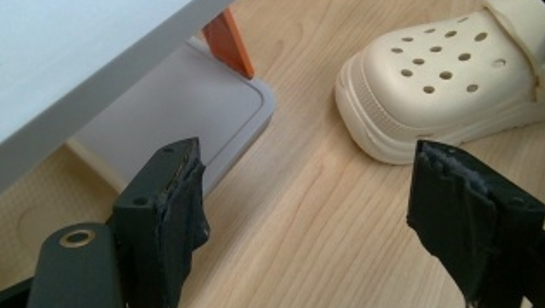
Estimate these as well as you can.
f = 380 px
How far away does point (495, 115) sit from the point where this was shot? 306 mm.
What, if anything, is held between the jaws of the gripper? The gripper is not holding anything; its jaws are open with nothing held between them.
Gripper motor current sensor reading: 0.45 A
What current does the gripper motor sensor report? The gripper motor sensor reports a current of 0.45 A.
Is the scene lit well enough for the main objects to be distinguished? Yes, the scene is lit well enough for the main objects to be distinguished clearly.
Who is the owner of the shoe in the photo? The photo does not show who owns the shoe, so this cannot be determined.
